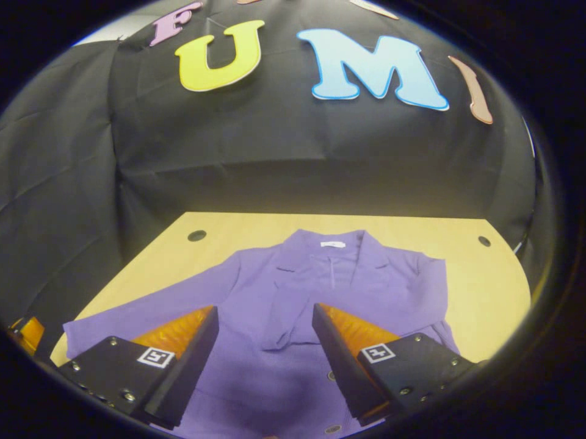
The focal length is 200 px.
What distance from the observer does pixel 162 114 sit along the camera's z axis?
0.420 meters

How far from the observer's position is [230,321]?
245mm

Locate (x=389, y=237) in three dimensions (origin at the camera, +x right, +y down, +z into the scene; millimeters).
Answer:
(234, 46, 431)

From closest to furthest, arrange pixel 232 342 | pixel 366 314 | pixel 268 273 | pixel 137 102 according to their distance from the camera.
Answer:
pixel 232 342 < pixel 366 314 < pixel 268 273 < pixel 137 102

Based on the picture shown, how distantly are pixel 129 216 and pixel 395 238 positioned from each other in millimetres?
989

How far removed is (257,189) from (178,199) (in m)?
0.299

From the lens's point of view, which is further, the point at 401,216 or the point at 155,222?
the point at 155,222

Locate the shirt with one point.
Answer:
(299, 287)

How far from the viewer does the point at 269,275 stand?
0.341m

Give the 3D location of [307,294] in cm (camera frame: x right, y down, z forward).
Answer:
(2.7, 13.5, 29.5)

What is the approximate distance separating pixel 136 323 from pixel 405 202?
2.240 feet

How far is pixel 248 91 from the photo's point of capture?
38.6cm

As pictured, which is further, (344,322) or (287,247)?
(287,247)

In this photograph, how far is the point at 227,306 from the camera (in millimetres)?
272

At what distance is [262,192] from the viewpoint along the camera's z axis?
53.7 cm

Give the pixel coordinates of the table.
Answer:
(488, 287)

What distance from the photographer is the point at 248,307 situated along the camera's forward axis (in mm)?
272

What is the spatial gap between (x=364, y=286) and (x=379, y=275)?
0.152 feet

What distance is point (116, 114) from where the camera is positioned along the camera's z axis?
0.402m
